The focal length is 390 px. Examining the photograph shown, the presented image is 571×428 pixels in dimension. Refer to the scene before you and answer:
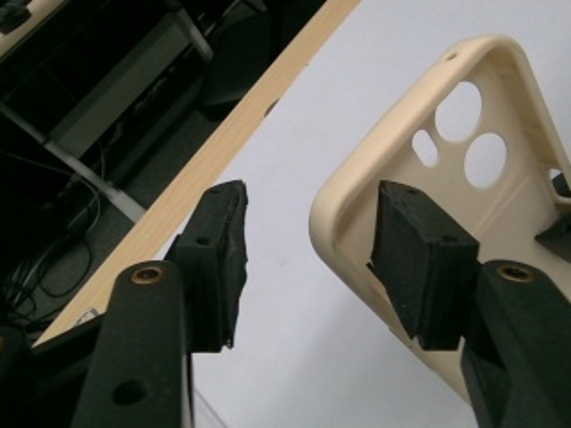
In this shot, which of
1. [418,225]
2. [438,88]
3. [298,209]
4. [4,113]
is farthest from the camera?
[4,113]

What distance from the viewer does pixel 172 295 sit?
2.64 inches

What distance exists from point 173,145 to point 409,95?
1712 millimetres

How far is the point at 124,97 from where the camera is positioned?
1590 millimetres

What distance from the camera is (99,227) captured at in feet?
5.263

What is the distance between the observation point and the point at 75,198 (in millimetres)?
1801

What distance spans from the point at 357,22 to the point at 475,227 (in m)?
0.425

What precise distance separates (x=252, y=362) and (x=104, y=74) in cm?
173.5

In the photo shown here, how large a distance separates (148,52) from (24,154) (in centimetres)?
64.8

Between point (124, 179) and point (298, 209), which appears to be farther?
point (124, 179)

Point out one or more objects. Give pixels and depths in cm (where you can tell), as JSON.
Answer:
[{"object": "white sheet", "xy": [282, 355], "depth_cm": 28.6}, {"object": "case", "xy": [479, 188]}]

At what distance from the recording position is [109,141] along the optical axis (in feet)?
6.326

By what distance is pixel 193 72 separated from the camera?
2.028 meters

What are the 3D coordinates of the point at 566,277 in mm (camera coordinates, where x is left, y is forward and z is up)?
(-120, 164, -27)

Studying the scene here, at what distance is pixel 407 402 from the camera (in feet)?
0.768

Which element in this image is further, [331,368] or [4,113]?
[4,113]

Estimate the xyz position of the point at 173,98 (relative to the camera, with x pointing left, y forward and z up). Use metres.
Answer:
(0.566, 1.954, 0.584)

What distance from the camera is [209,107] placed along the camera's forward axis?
97.2 cm
